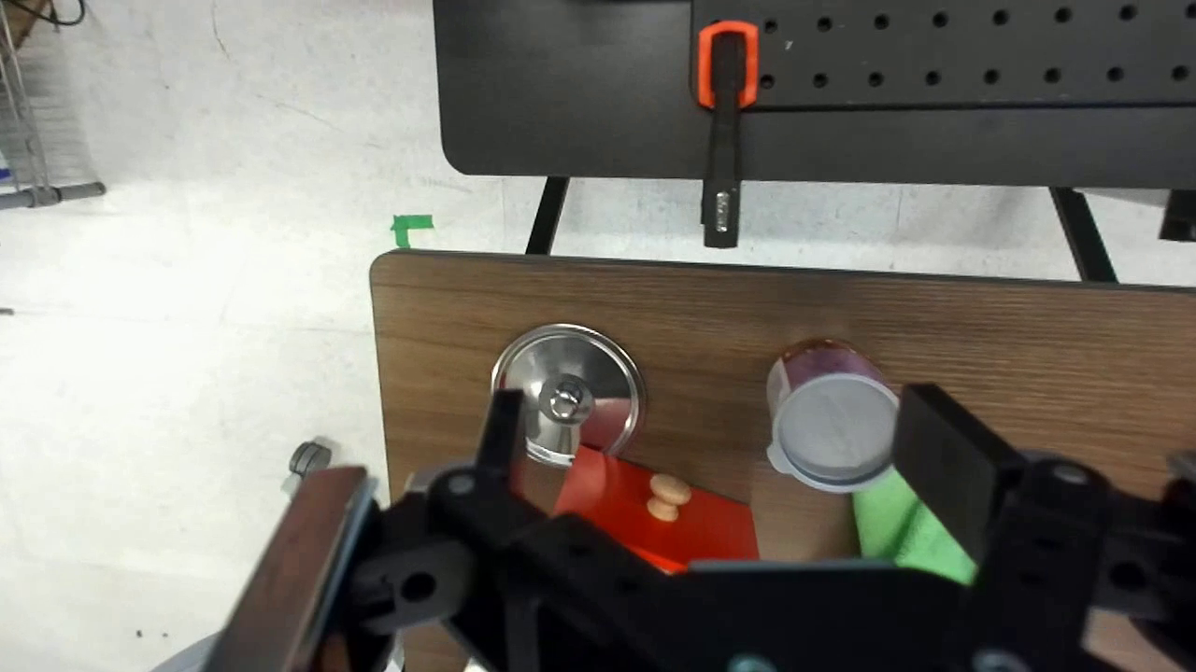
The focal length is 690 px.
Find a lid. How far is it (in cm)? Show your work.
Location: (575, 374)
Edge pixels: (534, 329), (608, 454)
Size in the image = √((608 − 534)² + (454 − 329)²) = 145 px
Physical size ≈ 8.9 cm
Distance = focal length × physical size / size in the image = 690 × 8.9 / 145 = 42.4 cm
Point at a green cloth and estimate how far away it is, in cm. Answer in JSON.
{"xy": [903, 533], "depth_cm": 39.9}
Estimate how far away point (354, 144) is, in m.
1.15
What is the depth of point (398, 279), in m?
0.42
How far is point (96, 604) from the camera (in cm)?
165.2
